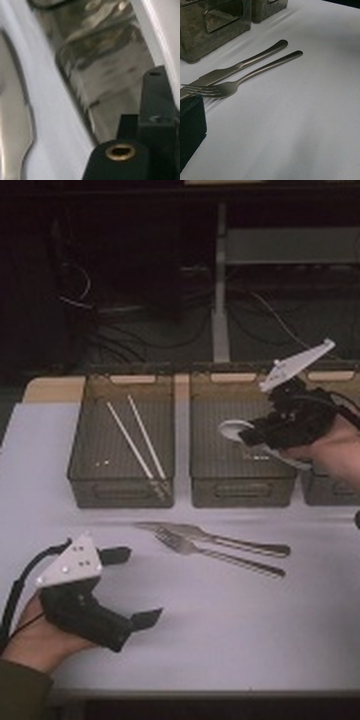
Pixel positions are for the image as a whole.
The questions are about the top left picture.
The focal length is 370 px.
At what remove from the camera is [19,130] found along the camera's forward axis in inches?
9.92

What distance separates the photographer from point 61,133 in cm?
24.9

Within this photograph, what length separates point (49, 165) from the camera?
0.241 metres

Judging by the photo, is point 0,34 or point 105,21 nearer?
point 105,21

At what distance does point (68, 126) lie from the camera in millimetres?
250

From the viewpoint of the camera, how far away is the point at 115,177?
0.063m

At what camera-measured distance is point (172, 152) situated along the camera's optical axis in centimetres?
7.3

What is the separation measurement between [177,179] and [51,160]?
0.176 m

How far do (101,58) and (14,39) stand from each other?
3.95 inches

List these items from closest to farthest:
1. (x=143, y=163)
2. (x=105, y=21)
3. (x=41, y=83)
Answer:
(x=143, y=163)
(x=105, y=21)
(x=41, y=83)

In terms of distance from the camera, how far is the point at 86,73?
216mm

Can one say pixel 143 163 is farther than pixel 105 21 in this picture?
No

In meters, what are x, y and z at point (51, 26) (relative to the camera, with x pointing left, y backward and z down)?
(0.021, -0.213, -0.036)

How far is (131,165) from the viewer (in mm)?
66

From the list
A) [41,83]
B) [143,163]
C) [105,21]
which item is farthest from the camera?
[41,83]

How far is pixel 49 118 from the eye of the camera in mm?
255

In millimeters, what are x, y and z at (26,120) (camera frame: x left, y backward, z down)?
(40, -254, 20)

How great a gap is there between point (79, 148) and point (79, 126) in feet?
0.049

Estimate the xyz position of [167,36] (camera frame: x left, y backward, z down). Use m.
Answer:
(-0.019, -0.088, -0.013)

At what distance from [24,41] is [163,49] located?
8.28 inches

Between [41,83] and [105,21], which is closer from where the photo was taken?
[105,21]

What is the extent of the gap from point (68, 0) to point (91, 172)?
14.8 centimetres

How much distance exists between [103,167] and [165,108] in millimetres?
21
